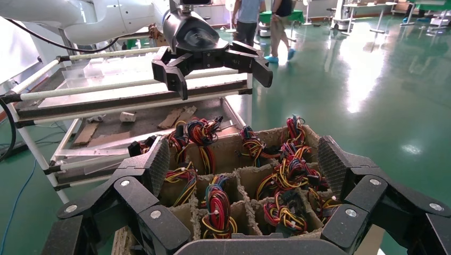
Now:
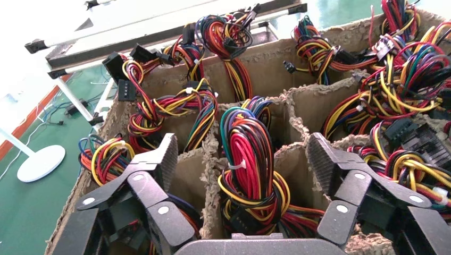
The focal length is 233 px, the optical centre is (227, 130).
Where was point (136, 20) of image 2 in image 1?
[113, 86]
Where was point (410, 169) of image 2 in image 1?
[284, 214]
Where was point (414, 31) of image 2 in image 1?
[302, 138]
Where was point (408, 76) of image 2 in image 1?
[289, 171]
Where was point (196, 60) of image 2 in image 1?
[183, 147]
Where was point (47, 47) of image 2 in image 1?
[21, 100]
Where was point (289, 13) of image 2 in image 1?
[238, 93]
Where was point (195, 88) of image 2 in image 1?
[186, 168]
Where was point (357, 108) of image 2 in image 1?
[271, 182]
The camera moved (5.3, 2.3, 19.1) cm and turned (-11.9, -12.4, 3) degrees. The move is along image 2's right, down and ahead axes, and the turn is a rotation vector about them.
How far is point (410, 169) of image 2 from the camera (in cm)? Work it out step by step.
Same point in image 1: (284, 214)
Lens distortion: small
Without the rotation = (284, 214) rotated by (11.9, 12.4, -3) degrees = (340, 162)
Disparity in x = 340 - 410 = -70 px
Pixels from centre = 340 - 227 = 113 px
Depth = (focal length · move right - pixels from centre · move ahead) / disparity = (233 · 5.3 - 113 · 19.1) / (-70) = (1234.9 - 2158.3) / (-70) = -923.4 / (-70) = 13.2 cm
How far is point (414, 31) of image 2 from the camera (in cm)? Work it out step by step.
Same point in image 1: (302, 138)
Lens distortion: small
Without the rotation = (302, 138) rotated by (11.9, 12.4, -3) degrees = (364, 81)
Disparity in x = 364 - 414 = -50 px
Pixels from centre = 364 - 227 = 137 px
Depth = (focal length · move right - pixels from centre · move ahead) / disparity = (233 · 5.3 - 137 · 19.1) / (-50) = (1234.9 - 2616.7) / (-50) = -1381.8 / (-50) = 27.6 cm
